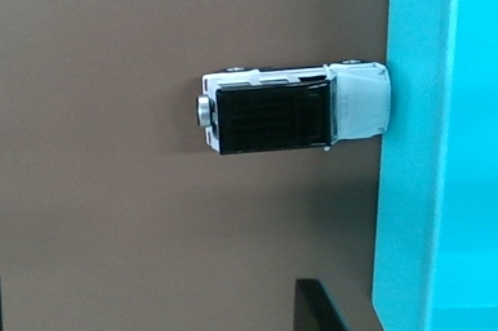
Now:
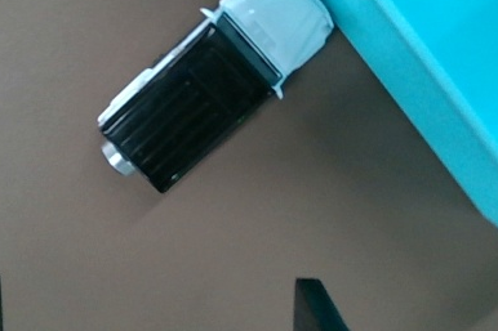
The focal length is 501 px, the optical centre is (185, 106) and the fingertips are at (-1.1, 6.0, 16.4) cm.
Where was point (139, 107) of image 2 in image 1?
[249, 95]
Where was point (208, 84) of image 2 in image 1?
[299, 114]
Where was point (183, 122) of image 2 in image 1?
[266, 123]
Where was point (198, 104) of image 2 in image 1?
[283, 120]
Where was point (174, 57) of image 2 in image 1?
[288, 79]
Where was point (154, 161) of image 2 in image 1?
[232, 132]
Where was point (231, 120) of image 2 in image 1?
[294, 143]
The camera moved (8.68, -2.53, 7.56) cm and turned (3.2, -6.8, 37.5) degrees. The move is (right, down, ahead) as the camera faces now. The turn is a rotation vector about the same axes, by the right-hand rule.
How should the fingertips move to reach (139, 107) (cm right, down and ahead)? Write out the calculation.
Same point in image 1: (249, 95)
Lens distortion: small
With the camera's turn undone = (249, 95) rotated by (-3.2, 6.8, -37.5) degrees = (295, 65)
Shift in x = 295 - 139 = 156 px
Pixels from centre = 295 - 185 = 110 px
Depth = (focal length × move right - pixels from centre × move ahead) / shift = (501 × 8.68 - 110 × 7.56) / 156 = (4348.68 - 831.6) / 156 = 3517.08 / 156 = 22.5 cm
Right of the camera = (x - centre x) × depth / focal length = (139 - 185) × 22.5 / 501 = -2.1 cm
Down from the camera = (y - centre y) × depth / focal length = (107 - 106) × 22.5 / 501 = 0.0 cm
Offset = (right, down, depth) - fingertips = (-2.1, 0.0, 22.5) - (-1.1, 6.0, 16.4) = (-1.0, -6.0, 6.1) cm
Between the fingers? no
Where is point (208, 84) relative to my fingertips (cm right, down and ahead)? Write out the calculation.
Same point in image 1: (299, 114)
Lens distortion: small
With the camera's turn undone = (299, 114) rotated by (-3.2, 6.8, -37.5) degrees = (349, 48)
Shift in x = 349 - 208 = 141 px
Pixels from centre = 349 - 185 = 164 px
Depth = (focal length × move right - pixels from centre × move ahead) / shift = (501 × 8.68 - 164 × 7.56) / 141 = (4348.68 - 1239.84) / 141 = 3108.84 / 141 = 22.0 cm
Right of the camera = (x - centre x) × depth / focal length = (208 - 185) × 22.0 / 501 = 1.0 cm
Down from the camera = (y - centre y) × depth / focal length = (84 - 106) × 22.0 / 501 = -1.0 cm
Offset = (right, down, depth) - fingertips = (1.0, -1.0, 22.0) - (-1.1, 6.0, 16.4) = (2.1, -7.0, 5.6) cm
Between the fingers? no
